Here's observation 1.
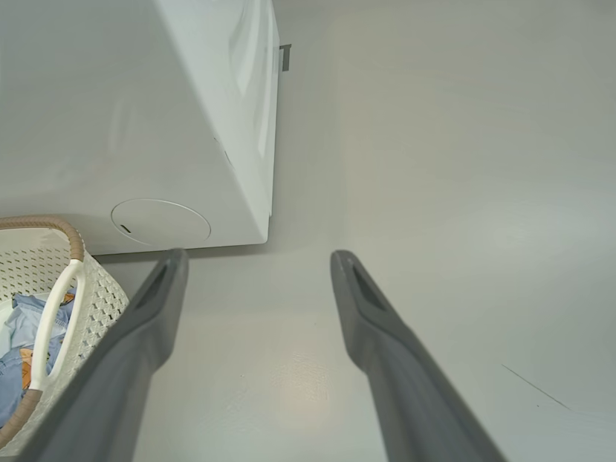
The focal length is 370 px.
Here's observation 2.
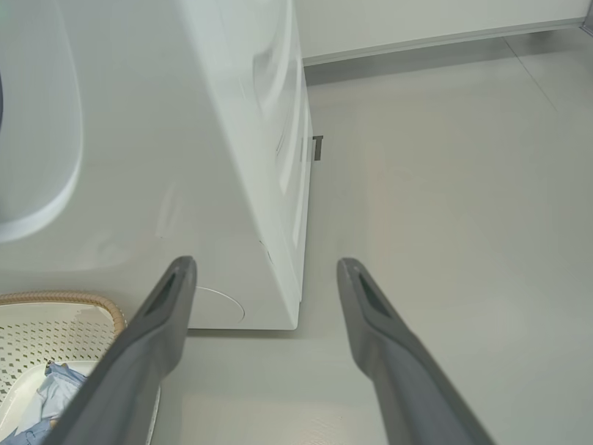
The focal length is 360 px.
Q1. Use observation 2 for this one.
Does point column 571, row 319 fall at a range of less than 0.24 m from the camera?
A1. No.

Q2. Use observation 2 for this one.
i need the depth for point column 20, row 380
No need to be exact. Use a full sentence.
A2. The photo places point column 20, row 380 at a depth of 0.44 m.

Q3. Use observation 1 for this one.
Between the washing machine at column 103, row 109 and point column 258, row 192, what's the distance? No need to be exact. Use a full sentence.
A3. The estimated distance from point column 258, row 192 to the washing machine at column 103, row 109 is 0.19 m.

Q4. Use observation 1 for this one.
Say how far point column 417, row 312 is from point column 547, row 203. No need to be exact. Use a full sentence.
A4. The Euclidean distance from point column 417, row 312 to point column 547, row 203 measures 0.19 m.

